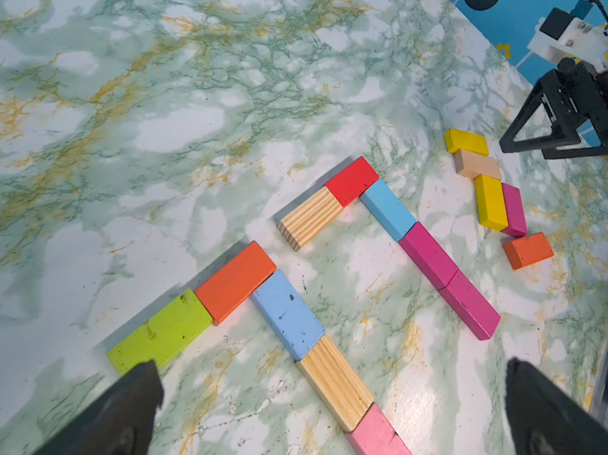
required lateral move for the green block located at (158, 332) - Left
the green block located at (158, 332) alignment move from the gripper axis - Left: 11 centimeters / down: 11 centimeters
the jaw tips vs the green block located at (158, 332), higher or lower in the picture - Lower
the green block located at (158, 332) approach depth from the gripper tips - 11 centimeters
